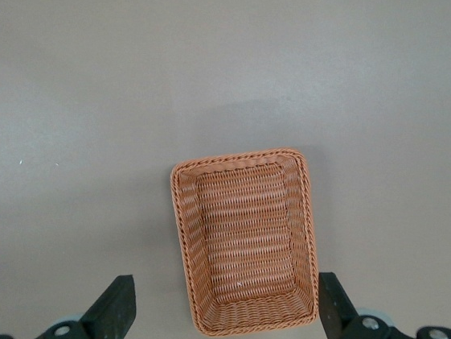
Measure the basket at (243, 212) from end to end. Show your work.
Physical size ≈ 32.1 cm
Edges: (236, 154), (258, 330)
Apparent size = √((258 - 236)² + (330 - 154)²) = 177 px
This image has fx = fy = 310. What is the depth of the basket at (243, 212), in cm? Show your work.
Depth = focal length · physical size / apparent size = 310 · 32.1 / 177 = 56.2 cm
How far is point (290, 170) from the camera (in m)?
0.57
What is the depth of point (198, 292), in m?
0.58
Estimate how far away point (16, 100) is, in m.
0.59
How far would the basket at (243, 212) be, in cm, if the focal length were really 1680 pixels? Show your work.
Depth = focal length · physical size / apparent size = 1680 · 32.1 / 177 = 304.7 cm
